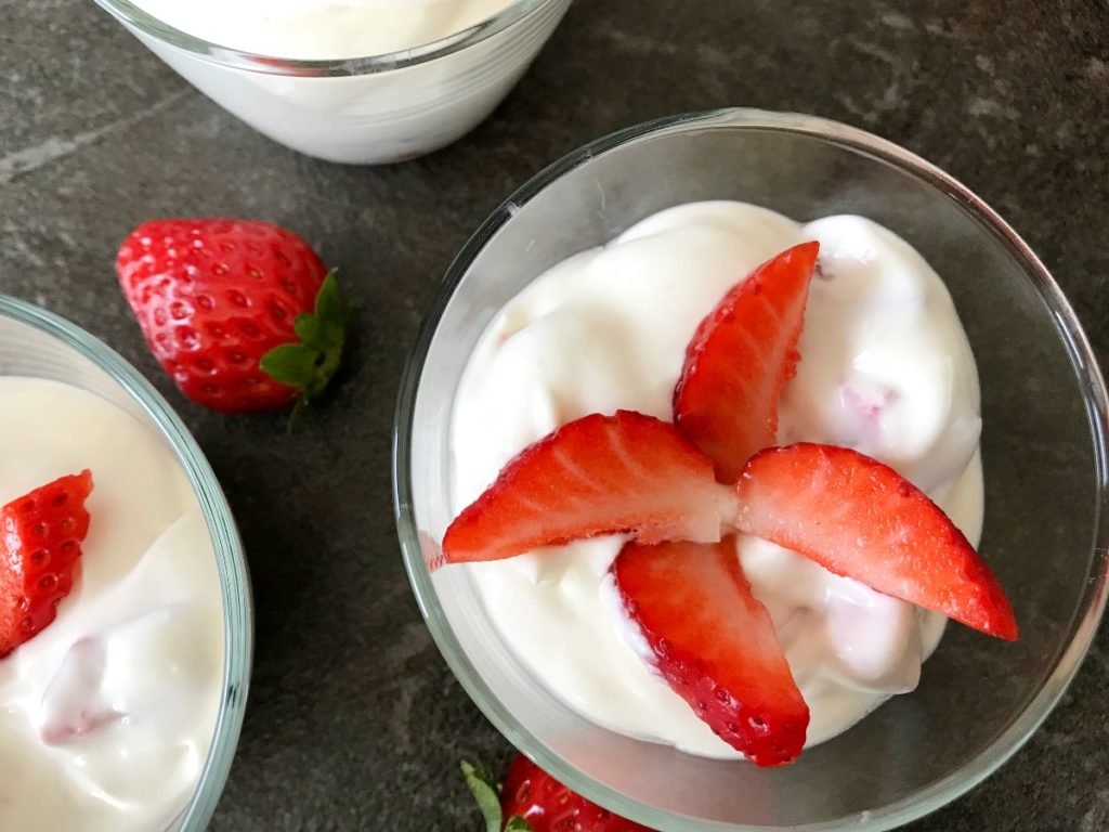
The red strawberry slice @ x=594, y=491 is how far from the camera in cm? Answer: ~24.4 centimetres
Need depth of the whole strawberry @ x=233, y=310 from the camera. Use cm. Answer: ~27.7 centimetres
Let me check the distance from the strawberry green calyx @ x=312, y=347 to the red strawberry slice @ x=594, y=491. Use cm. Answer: ~6.3 centimetres
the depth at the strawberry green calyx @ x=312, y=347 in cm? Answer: ~28.2 centimetres
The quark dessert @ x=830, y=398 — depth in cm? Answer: ~25.4 centimetres
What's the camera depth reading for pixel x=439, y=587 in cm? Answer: ~26.1 centimetres
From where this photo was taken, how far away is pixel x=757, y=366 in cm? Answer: ~24.7 centimetres
